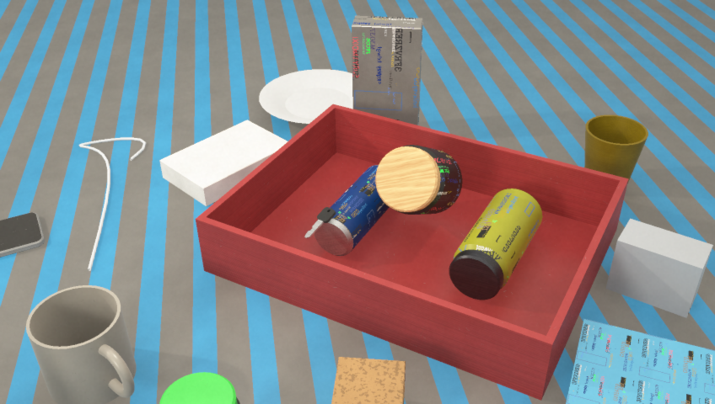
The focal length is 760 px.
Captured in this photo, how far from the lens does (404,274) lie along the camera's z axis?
2.830 ft

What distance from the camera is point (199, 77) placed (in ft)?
4.22

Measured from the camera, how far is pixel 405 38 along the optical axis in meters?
1.01

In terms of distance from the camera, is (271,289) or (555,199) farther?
(555,199)

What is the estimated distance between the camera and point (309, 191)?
100.1 centimetres

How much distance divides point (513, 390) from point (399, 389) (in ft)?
0.43

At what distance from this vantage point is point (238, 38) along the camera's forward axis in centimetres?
141.9

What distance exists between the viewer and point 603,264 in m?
0.88

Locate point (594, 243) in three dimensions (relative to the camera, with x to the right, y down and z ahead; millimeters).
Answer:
(247, 43, 790)

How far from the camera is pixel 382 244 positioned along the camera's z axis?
908mm

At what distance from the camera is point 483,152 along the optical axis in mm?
958

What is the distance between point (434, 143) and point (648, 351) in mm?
383

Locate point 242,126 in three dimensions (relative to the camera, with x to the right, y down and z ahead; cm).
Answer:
(-16.5, -10.8, 108.9)

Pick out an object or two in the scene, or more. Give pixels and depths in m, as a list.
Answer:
- cup (610, 152): 0.945 m
- can (352, 215): 0.874 m
- box (387, 66): 1.041 m

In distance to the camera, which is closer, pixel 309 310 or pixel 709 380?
pixel 709 380

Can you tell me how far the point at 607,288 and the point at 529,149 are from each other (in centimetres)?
29.9

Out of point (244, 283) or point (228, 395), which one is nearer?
point (228, 395)

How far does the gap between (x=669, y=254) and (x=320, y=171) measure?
462 mm
